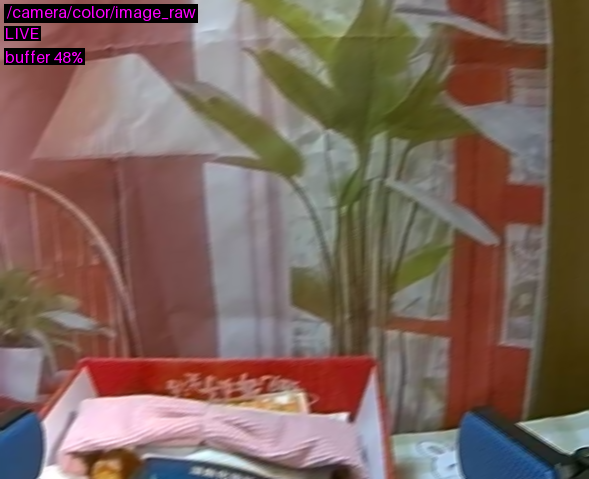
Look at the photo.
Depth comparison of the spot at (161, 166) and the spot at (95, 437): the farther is the spot at (161, 166).
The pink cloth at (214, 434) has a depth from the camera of 51.7 cm.
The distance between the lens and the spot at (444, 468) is 65.4 cm.
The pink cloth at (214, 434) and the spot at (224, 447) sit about 1.5 cm from each other.
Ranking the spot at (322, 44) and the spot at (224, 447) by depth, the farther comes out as the spot at (322, 44).
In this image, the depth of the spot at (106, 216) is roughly 78.8 cm.
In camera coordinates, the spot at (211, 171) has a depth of 75.2 cm.
